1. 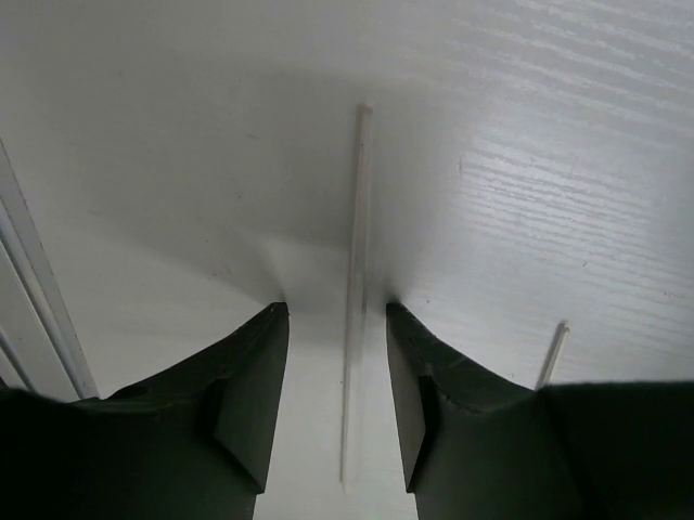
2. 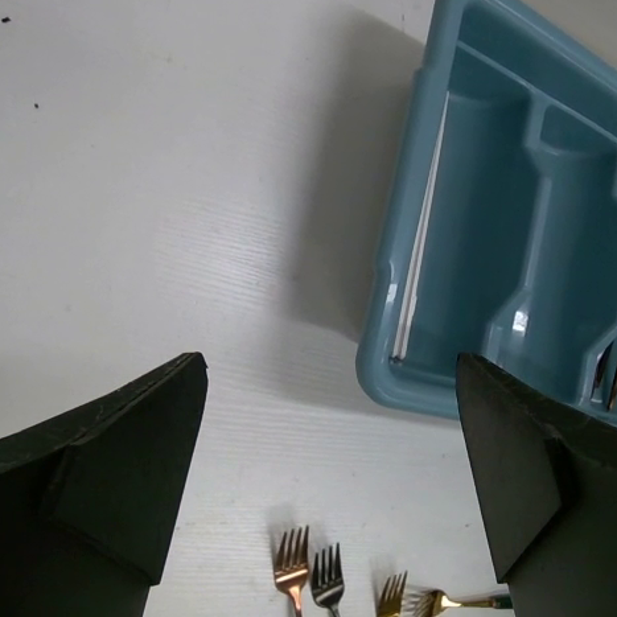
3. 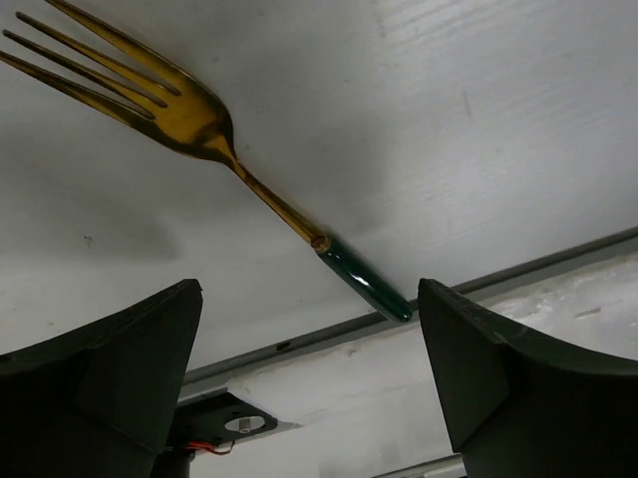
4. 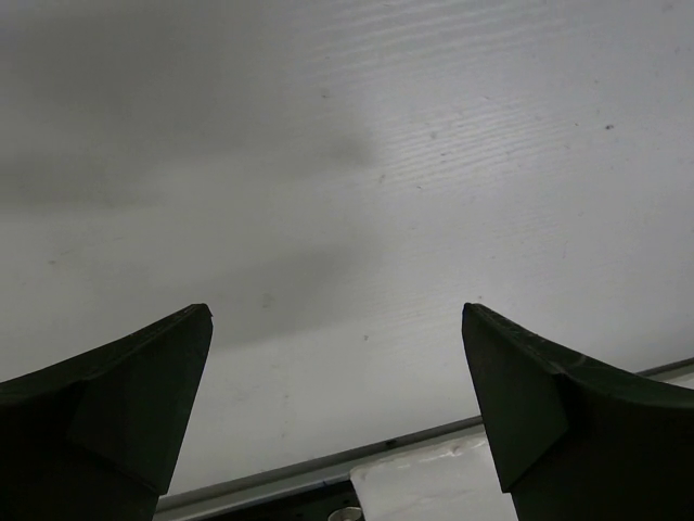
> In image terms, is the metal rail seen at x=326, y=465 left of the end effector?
yes
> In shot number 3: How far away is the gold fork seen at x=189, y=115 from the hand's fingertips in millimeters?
73 mm
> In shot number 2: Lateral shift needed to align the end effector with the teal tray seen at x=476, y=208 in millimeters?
right by 117 mm
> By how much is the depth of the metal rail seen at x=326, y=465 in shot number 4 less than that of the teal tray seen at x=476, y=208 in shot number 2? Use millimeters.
114 mm
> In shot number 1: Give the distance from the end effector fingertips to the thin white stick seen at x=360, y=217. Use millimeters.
42 mm
